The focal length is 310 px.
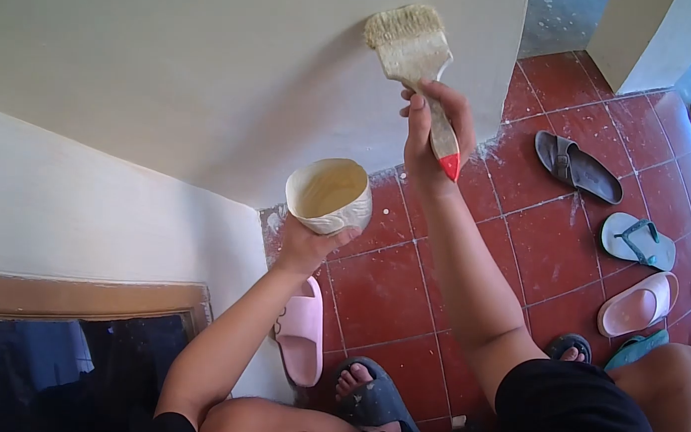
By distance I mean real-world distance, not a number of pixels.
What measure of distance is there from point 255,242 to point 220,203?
13.6 cm

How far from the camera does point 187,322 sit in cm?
43.7

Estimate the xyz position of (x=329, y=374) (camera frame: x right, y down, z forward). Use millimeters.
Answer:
(-35, 343, 600)

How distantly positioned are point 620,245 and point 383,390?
23.19 inches

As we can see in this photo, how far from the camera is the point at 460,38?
31.4 cm

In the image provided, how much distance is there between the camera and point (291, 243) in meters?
0.385

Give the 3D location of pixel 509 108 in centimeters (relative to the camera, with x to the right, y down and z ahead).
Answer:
(38.2, -25.3, 60.9)

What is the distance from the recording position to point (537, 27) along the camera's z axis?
0.619 metres

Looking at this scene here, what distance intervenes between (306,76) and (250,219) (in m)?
0.430

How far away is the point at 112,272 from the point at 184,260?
0.158m

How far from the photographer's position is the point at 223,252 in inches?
22.30

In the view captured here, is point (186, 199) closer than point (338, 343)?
Yes

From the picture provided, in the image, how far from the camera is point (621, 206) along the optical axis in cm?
47.0

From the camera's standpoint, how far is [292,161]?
56.9cm

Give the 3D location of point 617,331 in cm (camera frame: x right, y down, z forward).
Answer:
(58.2, 23.9, 42.1)

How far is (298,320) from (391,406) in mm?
266

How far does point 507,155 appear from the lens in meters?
0.596

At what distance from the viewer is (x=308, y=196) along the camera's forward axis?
0.410m

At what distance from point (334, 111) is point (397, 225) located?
0.299 meters
